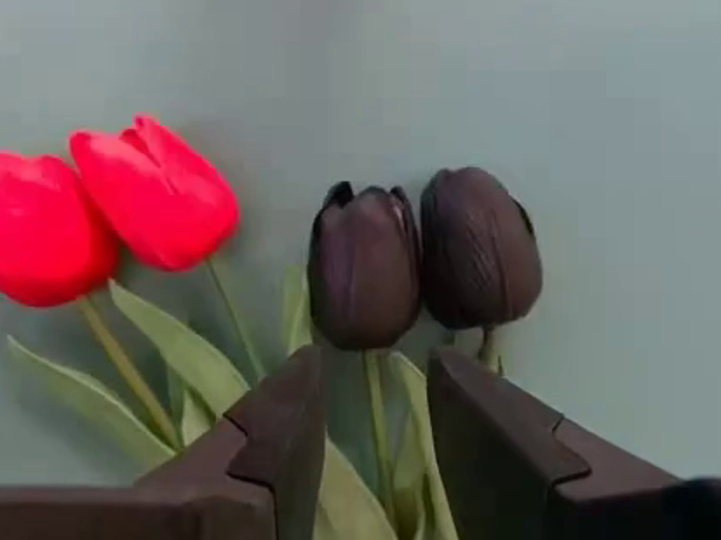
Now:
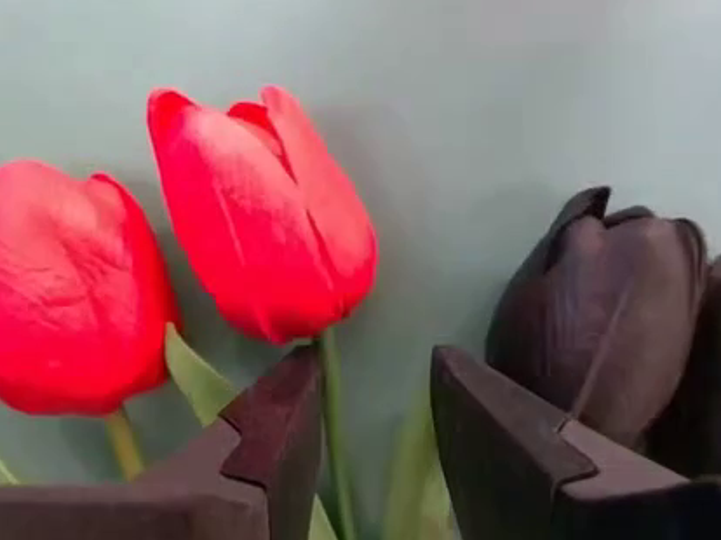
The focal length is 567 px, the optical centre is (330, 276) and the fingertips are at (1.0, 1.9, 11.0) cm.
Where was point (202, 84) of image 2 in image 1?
[108, 110]
